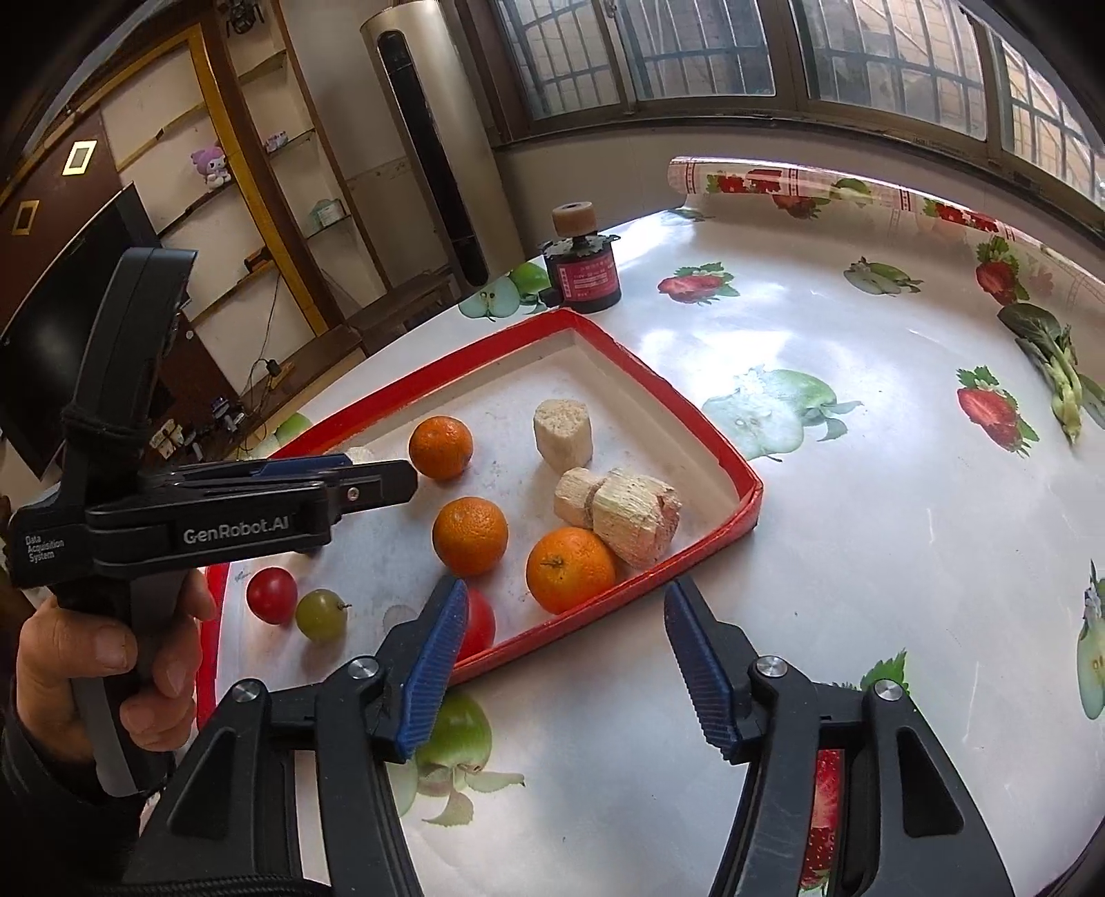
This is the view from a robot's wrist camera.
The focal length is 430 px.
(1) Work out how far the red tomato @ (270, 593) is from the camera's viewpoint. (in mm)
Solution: 183
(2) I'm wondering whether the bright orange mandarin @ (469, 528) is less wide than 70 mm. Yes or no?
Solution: yes
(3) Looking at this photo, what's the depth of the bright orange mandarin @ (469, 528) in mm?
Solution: 176
